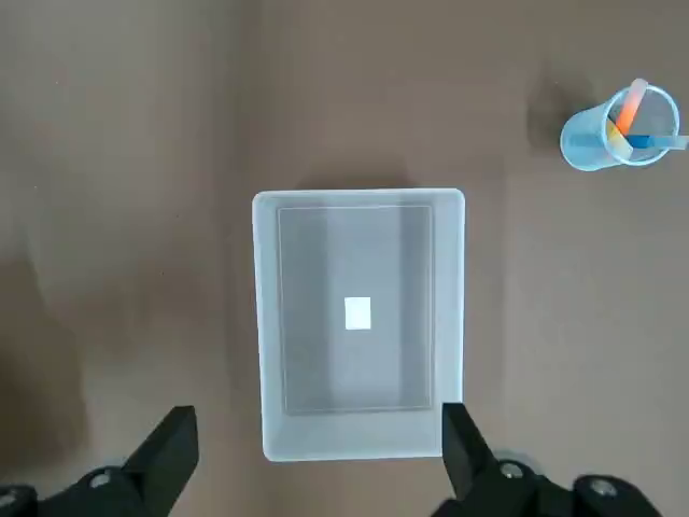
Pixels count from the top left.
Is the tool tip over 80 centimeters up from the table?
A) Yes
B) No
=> B
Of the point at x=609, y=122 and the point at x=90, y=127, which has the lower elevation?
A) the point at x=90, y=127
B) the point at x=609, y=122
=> A
